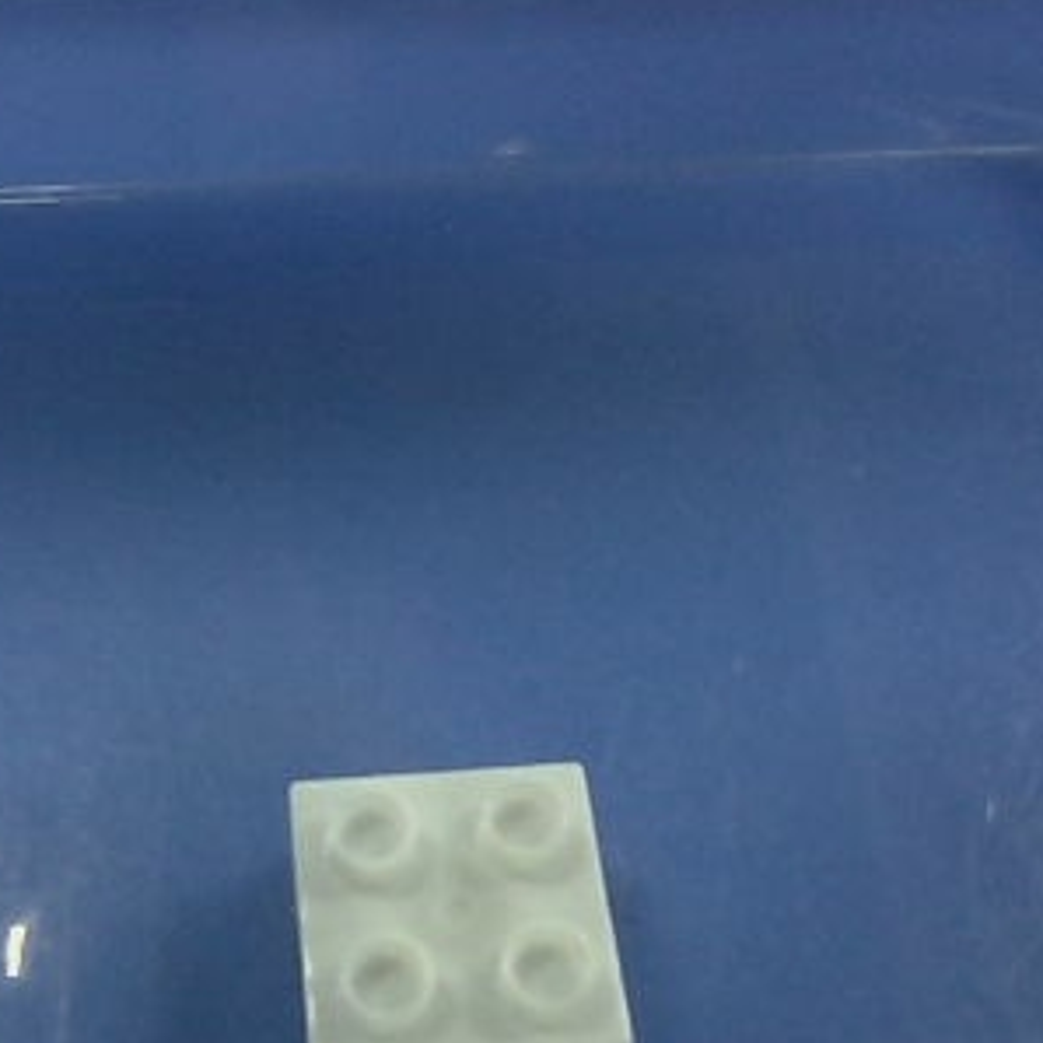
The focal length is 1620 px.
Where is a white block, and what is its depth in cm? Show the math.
Pixel: (460, 953)
Endpoints: (303, 937), (610, 917)
Size in the image = sqrt((610 - 303)^2 + (937 - 917)^2) = 308 px
Physical size ≈ 3.1 cm
Depth = focal length * physical size / size in the image = 1620 * 3.1 / 308 = 16.3 cm
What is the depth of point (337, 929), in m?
0.16
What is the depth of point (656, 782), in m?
0.20
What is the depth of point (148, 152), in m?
0.24
